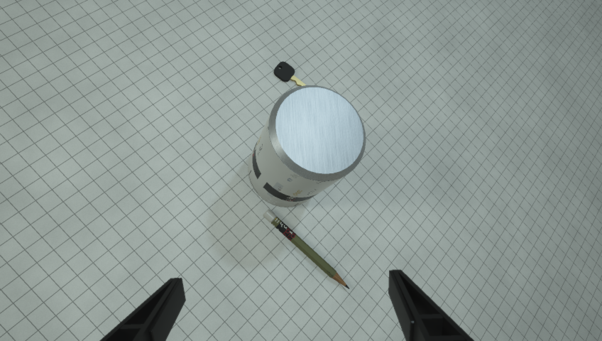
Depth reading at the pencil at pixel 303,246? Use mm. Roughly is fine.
about 319 mm
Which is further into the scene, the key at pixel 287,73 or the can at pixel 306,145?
the key
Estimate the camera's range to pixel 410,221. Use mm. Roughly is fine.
about 369 mm
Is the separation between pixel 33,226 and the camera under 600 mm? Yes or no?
yes
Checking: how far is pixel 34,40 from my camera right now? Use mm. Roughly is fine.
about 310 mm
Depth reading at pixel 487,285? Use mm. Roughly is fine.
about 374 mm
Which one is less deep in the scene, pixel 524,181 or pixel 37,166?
pixel 37,166
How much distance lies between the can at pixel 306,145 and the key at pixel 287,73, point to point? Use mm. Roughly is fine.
about 164 mm
